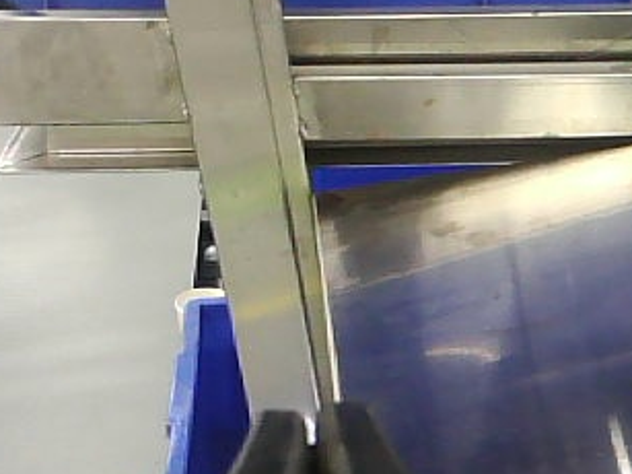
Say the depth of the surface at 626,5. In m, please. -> 0.662
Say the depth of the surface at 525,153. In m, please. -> 0.635
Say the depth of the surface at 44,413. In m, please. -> 1.906
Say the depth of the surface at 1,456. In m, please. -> 1.799
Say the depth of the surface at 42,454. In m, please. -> 1.789
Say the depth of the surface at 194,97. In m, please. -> 0.592
